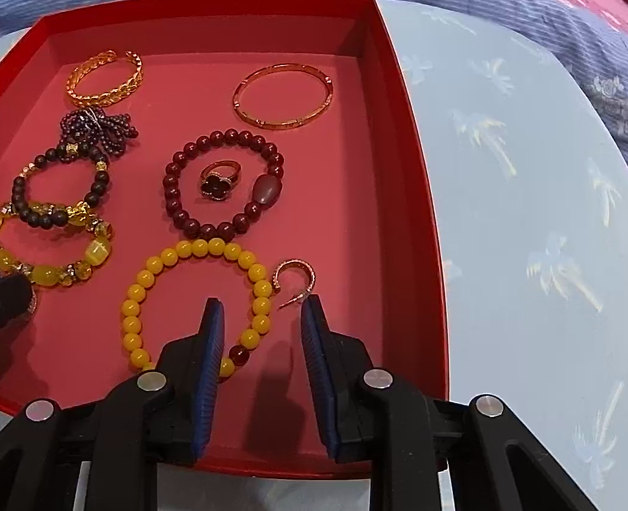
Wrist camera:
(1) How far apart are the surface at column 3, row 94 and the surface at column 249, row 17 in real space, point to point in cm? A rough figure will do. Answer in JSON.
Solution: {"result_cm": 17}
(2) How far apart are the surface at column 186, row 313 and the surface at column 213, row 88 in real space, point to point in cm? A rough figure will do. Answer in JSON.
Solution: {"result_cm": 14}
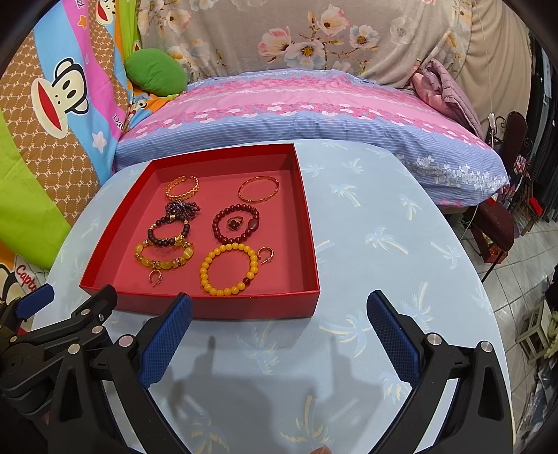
(3) How far apart are the surface at column 289, row 216 and the surface at column 225, row 53 in real space, point to point in cm? A rough figure will do. Answer in JSON.
Solution: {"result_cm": 114}
(4) How far apart are the surface at column 443, row 366 and the surface at column 192, row 288 in real space, point to point in cm? A rough figure will do. Answer in JSON.
Solution: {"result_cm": 21}
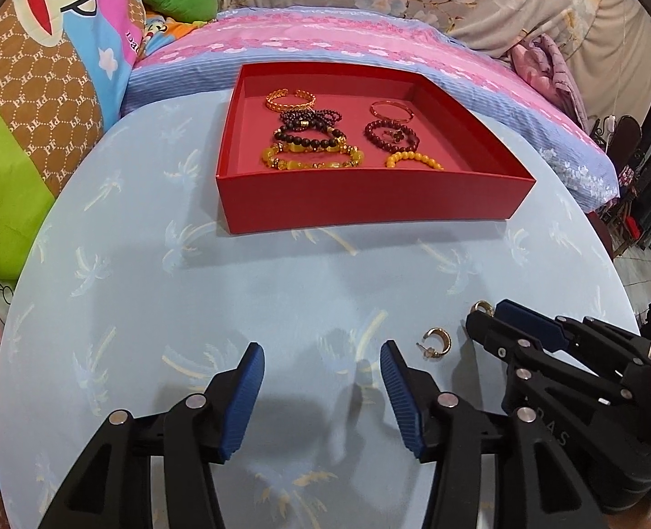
(5) How far apart are the surface at column 516, row 380 and the surface at column 266, row 256 in real space, point to point in cm? A rough figure will do. Answer in JSON.
Solution: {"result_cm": 15}
(6) How far apart are the surface at column 378, row 356 and the surface at column 479, row 307 in real space, point to point in cm? A rough figure will do. Answer in JSON.
Solution: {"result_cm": 8}
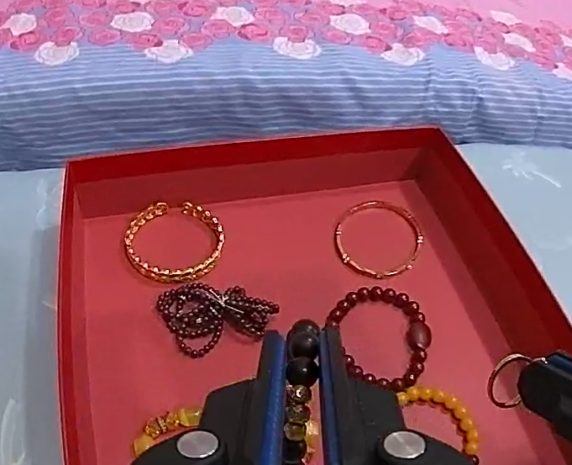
(7) How far apart are the surface at column 39, row 390 and the surface at column 495, row 26 in real space, point to point in cm? A rough figure will do. Answer in JSON.
Solution: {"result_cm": 54}
(8) How far apart are the surface at column 183, row 245 and the surface at column 212, row 198 in real space, point to point in cm? A rough figure will do. Answer in JSON.
Solution: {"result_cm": 4}
